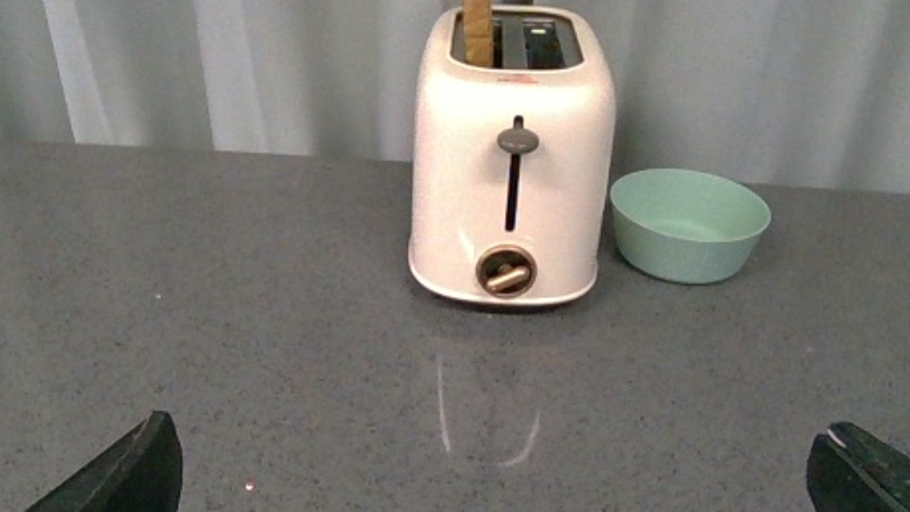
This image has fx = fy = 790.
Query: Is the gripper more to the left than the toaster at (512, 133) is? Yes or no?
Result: yes
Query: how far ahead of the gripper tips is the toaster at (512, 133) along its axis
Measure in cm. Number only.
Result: 37
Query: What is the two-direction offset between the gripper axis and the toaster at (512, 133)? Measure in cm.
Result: 5 right and 9 down
